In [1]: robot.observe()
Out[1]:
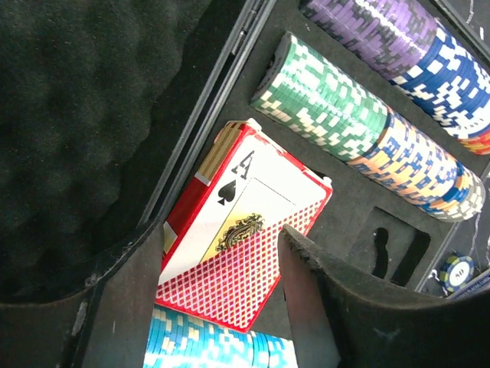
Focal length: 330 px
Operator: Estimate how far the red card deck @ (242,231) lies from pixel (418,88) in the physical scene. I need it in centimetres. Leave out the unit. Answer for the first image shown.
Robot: 12.9
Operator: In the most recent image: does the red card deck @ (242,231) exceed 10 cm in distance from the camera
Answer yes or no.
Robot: yes
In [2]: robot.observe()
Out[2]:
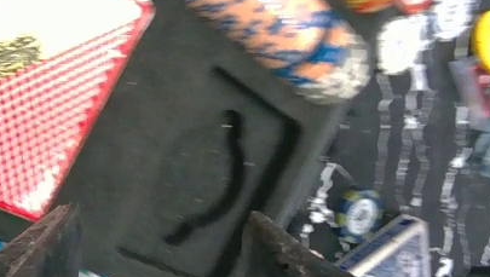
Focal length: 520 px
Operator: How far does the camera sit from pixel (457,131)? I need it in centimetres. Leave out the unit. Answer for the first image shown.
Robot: 22.5
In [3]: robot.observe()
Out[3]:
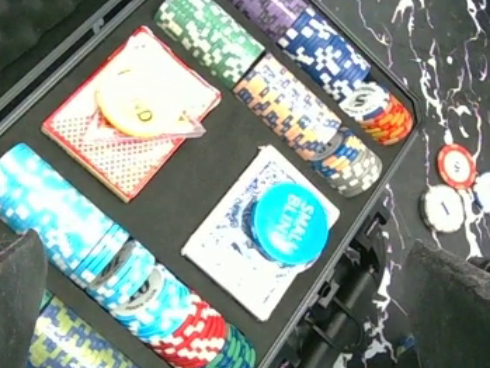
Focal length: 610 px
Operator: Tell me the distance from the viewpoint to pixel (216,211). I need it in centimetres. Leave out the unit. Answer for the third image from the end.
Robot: 14.8
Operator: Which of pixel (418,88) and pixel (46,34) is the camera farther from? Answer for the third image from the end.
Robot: pixel (418,88)
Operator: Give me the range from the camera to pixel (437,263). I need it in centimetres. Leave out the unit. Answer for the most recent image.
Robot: 12.7
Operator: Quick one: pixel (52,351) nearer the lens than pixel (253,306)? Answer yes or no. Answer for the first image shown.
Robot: yes
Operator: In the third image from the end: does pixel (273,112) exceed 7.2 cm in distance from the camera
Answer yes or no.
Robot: yes
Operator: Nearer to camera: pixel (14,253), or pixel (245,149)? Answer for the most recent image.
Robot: pixel (14,253)
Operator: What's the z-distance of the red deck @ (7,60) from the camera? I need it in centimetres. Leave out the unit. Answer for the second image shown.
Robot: 16.3
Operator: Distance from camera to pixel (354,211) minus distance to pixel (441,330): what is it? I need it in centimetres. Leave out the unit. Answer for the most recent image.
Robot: 28.6
